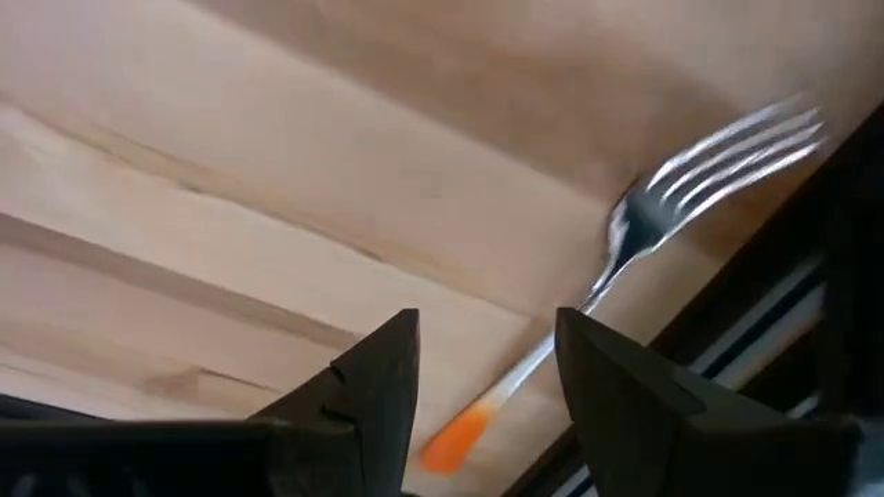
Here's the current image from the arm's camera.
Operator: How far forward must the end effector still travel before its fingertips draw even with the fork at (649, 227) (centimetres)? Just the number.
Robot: 4.5
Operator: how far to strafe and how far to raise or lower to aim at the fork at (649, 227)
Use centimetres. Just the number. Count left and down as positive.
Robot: (-5.5, -1.1)
